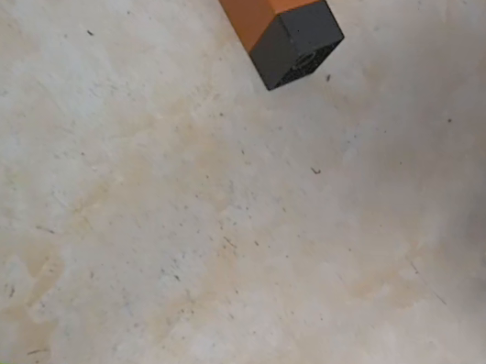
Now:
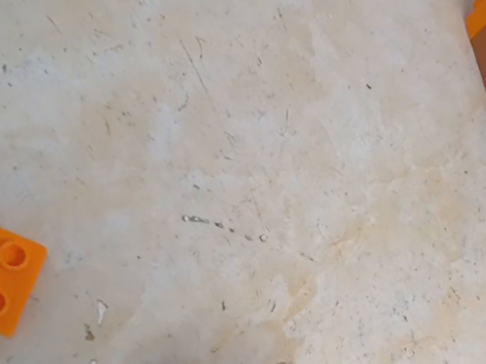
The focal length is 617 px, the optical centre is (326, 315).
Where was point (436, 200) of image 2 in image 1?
[193, 147]
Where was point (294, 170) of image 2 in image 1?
[15, 136]
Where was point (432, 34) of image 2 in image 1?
out of view
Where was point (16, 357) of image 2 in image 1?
out of view
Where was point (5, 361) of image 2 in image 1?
out of view
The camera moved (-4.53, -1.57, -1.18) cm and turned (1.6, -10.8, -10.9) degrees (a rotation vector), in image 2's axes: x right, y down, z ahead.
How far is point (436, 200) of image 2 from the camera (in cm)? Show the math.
Match in image 1: (193, 147)
Lens distortion: small, but non-square pixels can throw off triangulation
Depth by eye ≈ 29.0 cm
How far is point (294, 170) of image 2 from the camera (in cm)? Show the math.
Match in image 1: (15, 136)
Lens distortion: small, but non-square pixels can throw off triangulation
Depth by eye ≈ 26.3 cm
